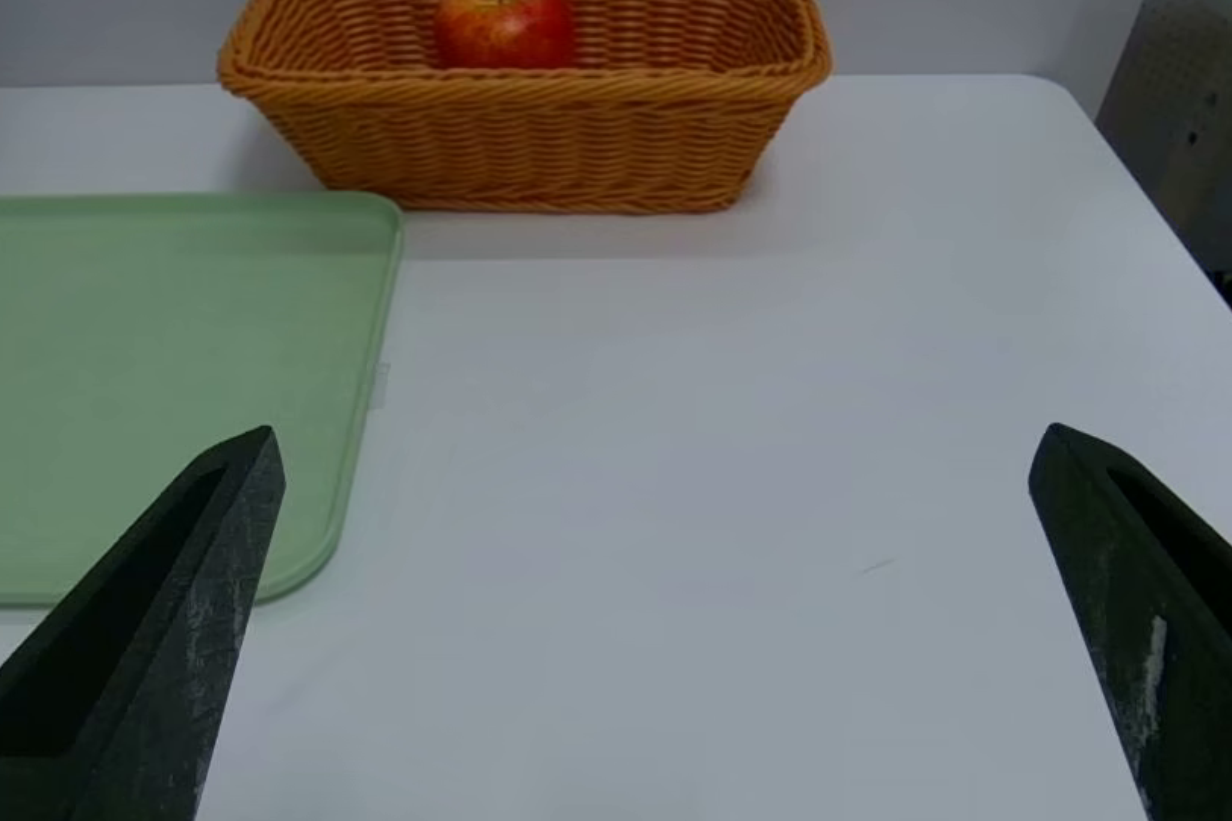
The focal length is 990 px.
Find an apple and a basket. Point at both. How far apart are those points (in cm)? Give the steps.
Apple: pixel (503, 21), depth ~ 51.3 cm
Basket: pixel (617, 135), depth ~ 47.2 cm
Gap across the image ~ 9.4 cm
Depth gap = 51.3 - 47.2 = 4.1 cm
Distance = sqrt(gap across the image**2 + depth gap**2) = sqrt(9.4**2 + 4.1**2) = 10.3 cm
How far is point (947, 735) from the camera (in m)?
0.314
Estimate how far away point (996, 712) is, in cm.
32.0
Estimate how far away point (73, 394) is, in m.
0.426
